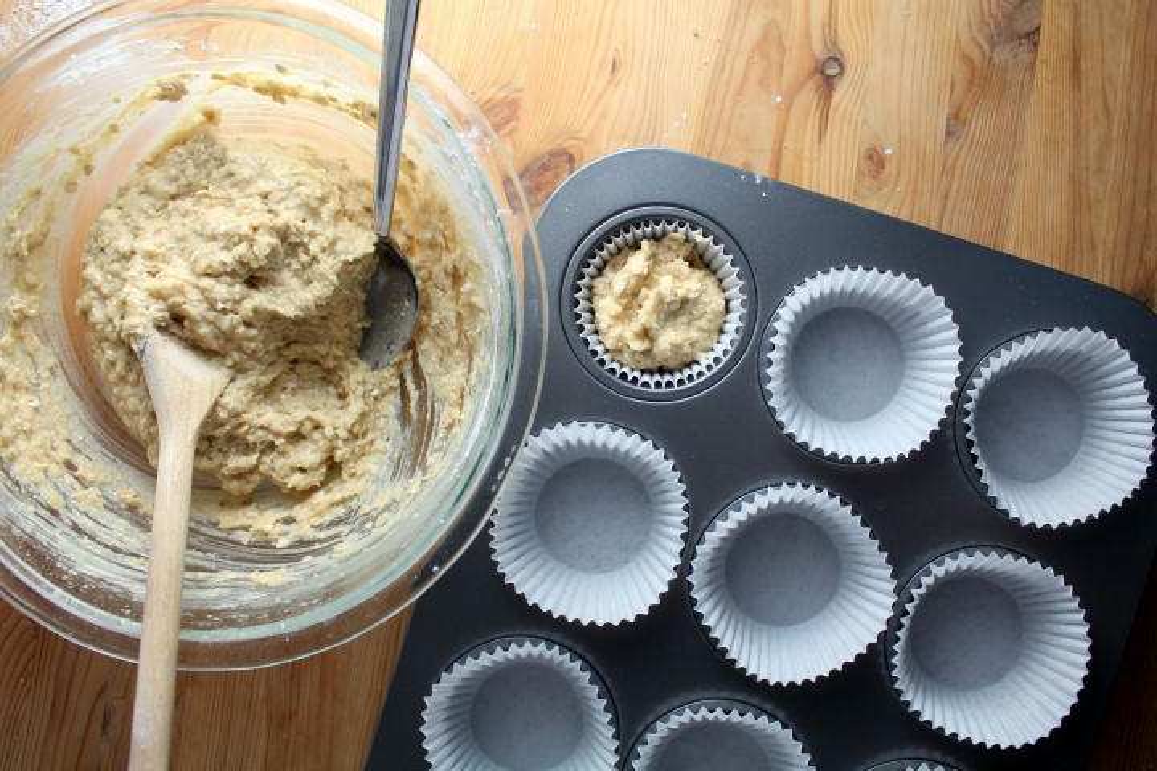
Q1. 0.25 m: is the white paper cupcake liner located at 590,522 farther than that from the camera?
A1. yes

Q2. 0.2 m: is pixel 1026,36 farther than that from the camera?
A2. yes

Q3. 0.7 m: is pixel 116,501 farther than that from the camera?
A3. no

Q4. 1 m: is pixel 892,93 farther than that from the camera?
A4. no

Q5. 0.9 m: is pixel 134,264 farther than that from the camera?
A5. no

